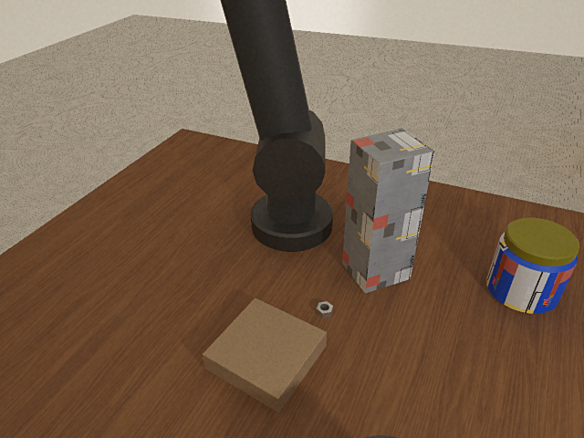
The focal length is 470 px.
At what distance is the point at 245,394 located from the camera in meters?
0.529

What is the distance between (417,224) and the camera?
615mm

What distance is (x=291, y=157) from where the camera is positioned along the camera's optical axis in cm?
63.6

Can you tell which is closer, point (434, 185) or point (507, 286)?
point (507, 286)

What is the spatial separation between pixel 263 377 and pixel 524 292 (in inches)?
13.40

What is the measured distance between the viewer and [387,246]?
2.024ft

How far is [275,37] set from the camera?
1.852 feet

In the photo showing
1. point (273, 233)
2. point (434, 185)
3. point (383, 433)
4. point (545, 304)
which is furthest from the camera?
point (434, 185)

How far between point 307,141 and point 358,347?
0.270 metres

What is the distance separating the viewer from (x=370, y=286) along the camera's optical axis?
0.650 metres

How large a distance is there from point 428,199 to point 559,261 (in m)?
0.289

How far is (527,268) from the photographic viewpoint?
58.2 cm

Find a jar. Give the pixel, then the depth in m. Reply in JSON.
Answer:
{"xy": [532, 265], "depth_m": 0.581}

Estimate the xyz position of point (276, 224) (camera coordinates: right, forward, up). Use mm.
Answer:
(-23, 724, -9)

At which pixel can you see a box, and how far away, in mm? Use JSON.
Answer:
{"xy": [265, 353], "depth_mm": 540}

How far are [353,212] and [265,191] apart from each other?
0.427 feet

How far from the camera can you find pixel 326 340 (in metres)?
0.576

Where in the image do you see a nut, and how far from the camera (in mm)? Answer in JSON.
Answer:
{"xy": [324, 307], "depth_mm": 630}

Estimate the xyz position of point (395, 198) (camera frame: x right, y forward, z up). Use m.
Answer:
(0.124, 0.573, 0.025)

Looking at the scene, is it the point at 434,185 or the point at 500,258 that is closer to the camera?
the point at 500,258
